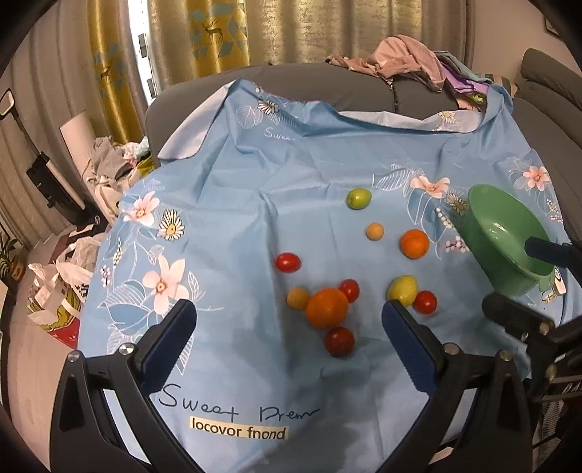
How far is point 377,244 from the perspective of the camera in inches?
12.09

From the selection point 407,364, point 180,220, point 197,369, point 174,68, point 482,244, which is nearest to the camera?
point 407,364

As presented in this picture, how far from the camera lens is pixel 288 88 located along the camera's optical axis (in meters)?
0.502

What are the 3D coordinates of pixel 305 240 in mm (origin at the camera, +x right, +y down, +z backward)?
(18, 3, -320)

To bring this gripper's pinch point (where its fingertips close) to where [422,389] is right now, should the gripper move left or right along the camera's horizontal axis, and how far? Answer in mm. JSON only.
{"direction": "right", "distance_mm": 51}

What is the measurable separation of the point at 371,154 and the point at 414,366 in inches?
19.75

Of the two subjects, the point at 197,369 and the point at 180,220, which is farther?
the point at 180,220

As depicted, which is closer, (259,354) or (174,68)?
(259,354)

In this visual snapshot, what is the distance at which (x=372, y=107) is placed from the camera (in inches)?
21.69

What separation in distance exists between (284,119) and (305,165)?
0.752 ft

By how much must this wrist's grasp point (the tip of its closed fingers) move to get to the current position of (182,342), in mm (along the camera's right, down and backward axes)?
(-51, 14, 43)

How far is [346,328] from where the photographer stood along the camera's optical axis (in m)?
0.211

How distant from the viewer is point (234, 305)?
9.96 inches

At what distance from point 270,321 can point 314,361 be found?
6.1 cm

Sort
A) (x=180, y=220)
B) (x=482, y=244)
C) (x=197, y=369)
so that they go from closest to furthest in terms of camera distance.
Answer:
(x=197, y=369) → (x=482, y=244) → (x=180, y=220)

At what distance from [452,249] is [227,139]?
0.537 metres

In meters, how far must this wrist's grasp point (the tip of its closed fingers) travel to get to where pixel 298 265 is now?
0.151

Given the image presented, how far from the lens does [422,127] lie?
0.531 metres

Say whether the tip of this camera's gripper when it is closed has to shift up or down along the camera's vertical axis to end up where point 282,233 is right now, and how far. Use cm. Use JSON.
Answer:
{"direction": "up", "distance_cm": 4.2}

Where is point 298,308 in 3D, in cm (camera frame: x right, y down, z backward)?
(0.7, 7.9, -24.1)

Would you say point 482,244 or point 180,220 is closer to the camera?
point 482,244

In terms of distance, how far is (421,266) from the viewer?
0.900ft

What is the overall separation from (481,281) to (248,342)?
304mm

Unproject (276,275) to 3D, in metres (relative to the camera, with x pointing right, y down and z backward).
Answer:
(-0.018, 0.044, -0.259)

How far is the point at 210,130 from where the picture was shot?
1.719ft

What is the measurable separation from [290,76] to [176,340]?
651mm

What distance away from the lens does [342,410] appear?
0.153 metres
